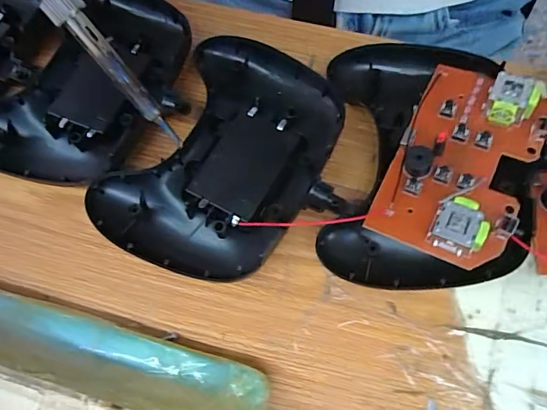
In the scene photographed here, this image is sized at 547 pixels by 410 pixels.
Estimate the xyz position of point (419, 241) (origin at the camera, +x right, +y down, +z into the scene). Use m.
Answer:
(0.062, 0.015, 0.181)

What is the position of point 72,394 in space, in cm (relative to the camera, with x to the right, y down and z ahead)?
(-6.9, 6.5, 15.1)

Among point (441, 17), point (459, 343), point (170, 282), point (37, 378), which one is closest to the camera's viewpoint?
point (37, 378)

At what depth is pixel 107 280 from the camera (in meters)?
0.207

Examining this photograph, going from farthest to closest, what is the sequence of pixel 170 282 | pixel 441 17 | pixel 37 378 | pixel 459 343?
pixel 441 17 → pixel 170 282 → pixel 459 343 → pixel 37 378

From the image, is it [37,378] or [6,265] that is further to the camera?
[6,265]

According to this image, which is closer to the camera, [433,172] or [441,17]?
[433,172]

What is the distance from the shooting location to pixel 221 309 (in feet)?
0.650

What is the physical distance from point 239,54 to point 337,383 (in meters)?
0.175

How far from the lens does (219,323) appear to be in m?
0.196

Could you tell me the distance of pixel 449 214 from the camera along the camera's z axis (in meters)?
0.170

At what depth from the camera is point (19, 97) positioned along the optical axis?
0.756 ft

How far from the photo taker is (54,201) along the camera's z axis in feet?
0.738

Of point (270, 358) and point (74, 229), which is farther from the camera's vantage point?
point (74, 229)

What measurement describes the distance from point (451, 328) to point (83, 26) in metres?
0.189

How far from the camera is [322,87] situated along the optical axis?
0.223 m

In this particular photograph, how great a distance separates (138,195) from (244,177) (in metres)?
0.053

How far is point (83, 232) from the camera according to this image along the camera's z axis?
217 mm

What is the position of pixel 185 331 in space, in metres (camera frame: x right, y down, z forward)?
(-0.039, 0.057, 0.195)

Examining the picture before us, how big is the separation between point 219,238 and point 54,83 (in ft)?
0.411

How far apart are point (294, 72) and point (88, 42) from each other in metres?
0.106

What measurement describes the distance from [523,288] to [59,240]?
0.721 ft

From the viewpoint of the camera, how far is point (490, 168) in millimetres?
185
